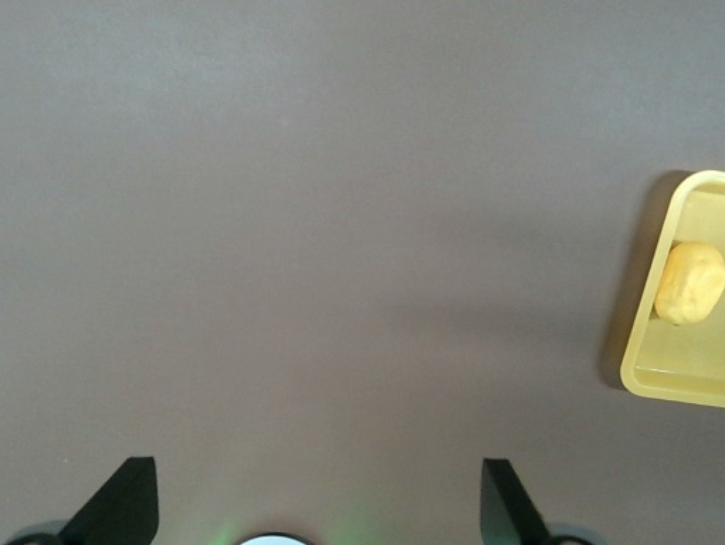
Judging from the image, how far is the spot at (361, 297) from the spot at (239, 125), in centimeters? Roughly 23.2 centimeters.
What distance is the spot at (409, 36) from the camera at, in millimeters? Around 569 millimeters.
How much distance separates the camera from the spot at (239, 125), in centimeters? I'd say 59.1 centimeters.
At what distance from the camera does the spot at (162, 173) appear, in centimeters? Depth: 60.5 centimeters.
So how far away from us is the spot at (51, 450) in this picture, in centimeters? 69.1 centimeters, roughly.
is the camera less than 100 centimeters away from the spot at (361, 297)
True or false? True
